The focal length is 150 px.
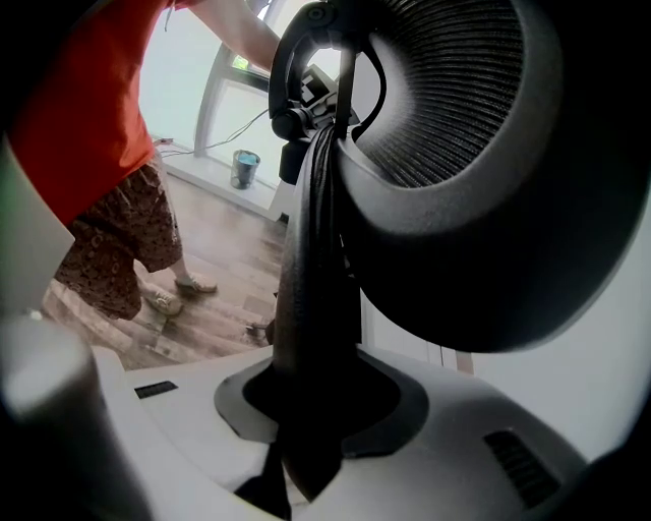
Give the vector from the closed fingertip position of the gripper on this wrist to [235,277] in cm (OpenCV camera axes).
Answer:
(-59.0, 6.0, 81.7)

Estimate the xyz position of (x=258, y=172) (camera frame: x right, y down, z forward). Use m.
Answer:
(-0.641, -0.837, 1.281)

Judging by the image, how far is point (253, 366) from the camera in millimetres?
65

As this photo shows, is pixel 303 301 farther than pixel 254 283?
No

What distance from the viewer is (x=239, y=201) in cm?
117.7

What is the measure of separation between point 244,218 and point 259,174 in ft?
1.60

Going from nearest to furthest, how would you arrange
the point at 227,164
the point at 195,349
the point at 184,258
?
the point at 195,349 → the point at 184,258 → the point at 227,164

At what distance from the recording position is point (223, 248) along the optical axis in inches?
37.75

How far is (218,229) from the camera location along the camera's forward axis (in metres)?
1.00

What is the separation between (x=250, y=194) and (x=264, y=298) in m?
0.90

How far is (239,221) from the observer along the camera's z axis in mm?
1135

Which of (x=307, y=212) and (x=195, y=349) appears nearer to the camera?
(x=307, y=212)

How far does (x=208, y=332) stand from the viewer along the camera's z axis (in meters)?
0.67

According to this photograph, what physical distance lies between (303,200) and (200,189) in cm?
153.3

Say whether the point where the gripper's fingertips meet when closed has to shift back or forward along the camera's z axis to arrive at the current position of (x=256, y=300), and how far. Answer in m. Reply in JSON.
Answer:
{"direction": "forward", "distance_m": 0.826}

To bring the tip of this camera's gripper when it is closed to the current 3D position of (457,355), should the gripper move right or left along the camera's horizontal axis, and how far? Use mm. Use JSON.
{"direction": "right", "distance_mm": 392}

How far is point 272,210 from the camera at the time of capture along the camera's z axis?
4.026 feet

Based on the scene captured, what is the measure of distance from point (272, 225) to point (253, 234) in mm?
207

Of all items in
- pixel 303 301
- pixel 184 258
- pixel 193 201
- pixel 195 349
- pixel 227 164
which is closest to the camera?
pixel 303 301

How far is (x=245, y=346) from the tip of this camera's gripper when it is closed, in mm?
905

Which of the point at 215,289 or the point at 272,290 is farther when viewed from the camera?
the point at 272,290

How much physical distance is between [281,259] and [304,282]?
1171 mm

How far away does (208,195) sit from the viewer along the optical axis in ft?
3.47

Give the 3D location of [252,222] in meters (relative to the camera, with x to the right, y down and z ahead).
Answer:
(-0.618, -0.319, 1.204)

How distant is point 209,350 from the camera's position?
0.63m

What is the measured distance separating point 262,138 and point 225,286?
1233mm

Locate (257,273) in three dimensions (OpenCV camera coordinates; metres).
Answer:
(-0.482, 0.093, 1.030)
